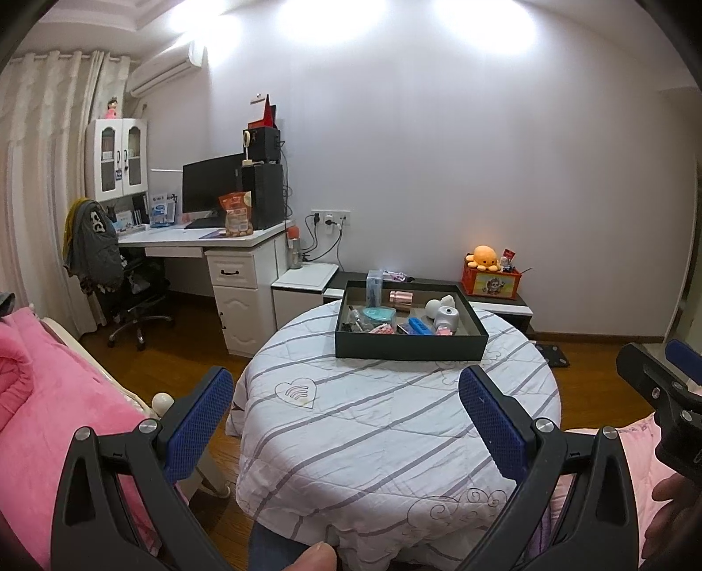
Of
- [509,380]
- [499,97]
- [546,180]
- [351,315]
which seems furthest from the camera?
[546,180]

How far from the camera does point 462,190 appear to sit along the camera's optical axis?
1449 millimetres

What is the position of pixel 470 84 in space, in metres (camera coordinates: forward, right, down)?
(1.186, 0.722, -1.198)

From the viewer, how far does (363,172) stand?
4.975 ft

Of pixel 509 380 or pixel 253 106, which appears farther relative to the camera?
pixel 253 106

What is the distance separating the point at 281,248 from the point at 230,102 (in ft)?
3.778

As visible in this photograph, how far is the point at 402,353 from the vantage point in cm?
46.0

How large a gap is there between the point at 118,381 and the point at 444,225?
7.320ft

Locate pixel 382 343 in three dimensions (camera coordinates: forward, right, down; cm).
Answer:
(45.5, 5.3, 9.8)

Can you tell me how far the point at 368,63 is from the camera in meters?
1.245

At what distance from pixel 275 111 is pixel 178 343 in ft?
5.368

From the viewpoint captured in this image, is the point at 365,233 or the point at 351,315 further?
the point at 365,233

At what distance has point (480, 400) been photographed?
0.089 metres

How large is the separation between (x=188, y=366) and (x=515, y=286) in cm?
198.4

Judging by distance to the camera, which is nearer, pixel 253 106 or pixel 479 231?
pixel 253 106

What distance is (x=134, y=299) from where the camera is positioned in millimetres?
1425

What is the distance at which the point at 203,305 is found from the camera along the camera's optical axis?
6.869 feet

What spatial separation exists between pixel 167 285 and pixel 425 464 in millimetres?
2091

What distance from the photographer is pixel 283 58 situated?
1.291 m

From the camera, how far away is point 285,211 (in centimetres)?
165.4

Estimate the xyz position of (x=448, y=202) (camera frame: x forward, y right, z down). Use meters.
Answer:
(1.491, 0.579, -0.493)

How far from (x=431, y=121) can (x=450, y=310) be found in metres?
1.309

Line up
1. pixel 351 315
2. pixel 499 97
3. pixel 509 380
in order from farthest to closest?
pixel 499 97 > pixel 351 315 > pixel 509 380
